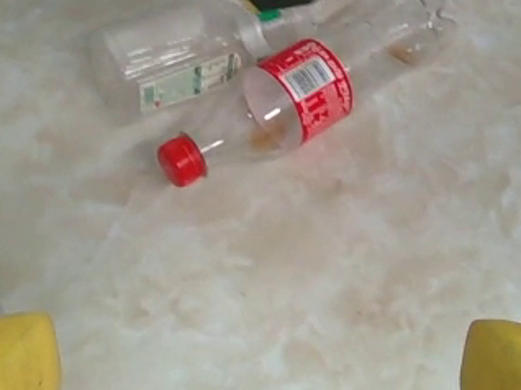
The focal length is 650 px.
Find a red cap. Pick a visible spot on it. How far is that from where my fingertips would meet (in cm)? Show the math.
Where the fingertips would meet: at (260, 348), depth ≈ 9.4 cm
Red cap: at (179, 158), depth ≈ 39.0 cm
Forward = object depth - fingertip depth = 39.0 - 9.4 = 29.6 cm
Right of the fingertips ≈ -4.6 cm
Down from the fingertips ≈ -0.7 cm
Total distance = √(forward² + right² + down²) = √(29.6² + (-4.6)² + (-0.7)²) = 30.0 cm
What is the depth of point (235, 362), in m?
0.360
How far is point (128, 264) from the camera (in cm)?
39.2
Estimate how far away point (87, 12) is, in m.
0.524
